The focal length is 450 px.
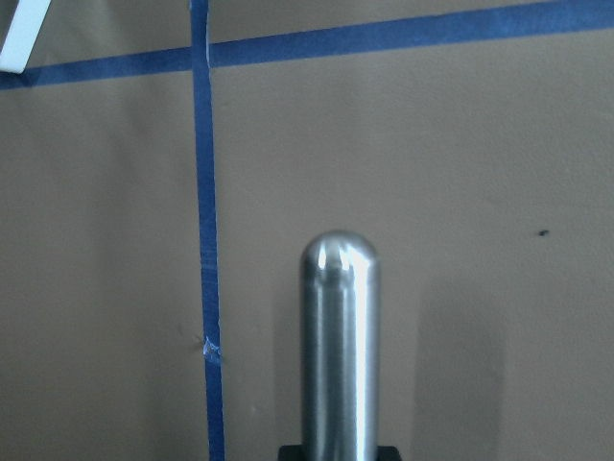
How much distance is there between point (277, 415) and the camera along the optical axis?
0.666 feet

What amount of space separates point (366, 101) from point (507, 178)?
0.056 meters

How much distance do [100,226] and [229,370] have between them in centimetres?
10.1

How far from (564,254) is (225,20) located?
155 millimetres

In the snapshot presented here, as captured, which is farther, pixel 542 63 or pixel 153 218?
pixel 153 218

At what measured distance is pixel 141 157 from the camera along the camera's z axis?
21.4cm

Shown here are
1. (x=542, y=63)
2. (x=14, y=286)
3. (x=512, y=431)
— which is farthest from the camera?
(x=14, y=286)

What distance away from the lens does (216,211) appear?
0.657 feet

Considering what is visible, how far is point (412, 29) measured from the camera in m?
0.154

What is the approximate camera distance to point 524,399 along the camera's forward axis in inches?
6.17

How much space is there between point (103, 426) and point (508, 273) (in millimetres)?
235

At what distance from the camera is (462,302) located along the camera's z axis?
0.161m

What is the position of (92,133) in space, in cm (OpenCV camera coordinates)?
(-10.8, -5.0, 22.5)

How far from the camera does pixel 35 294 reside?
0.264 meters

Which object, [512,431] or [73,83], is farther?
[73,83]

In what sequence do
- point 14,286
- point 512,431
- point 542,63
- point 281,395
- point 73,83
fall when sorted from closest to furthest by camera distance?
1. point 542,63
2. point 512,431
3. point 281,395
4. point 73,83
5. point 14,286

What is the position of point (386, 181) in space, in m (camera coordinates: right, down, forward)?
(0.029, -0.019, 0.166)

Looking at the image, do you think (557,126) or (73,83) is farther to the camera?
(73,83)

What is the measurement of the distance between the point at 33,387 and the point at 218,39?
242 mm

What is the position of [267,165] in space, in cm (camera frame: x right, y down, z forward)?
(-1.7, -2.8, 18.6)

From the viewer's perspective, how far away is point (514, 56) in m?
0.142

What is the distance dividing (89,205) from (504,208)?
19.8cm

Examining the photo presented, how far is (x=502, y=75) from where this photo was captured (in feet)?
0.474
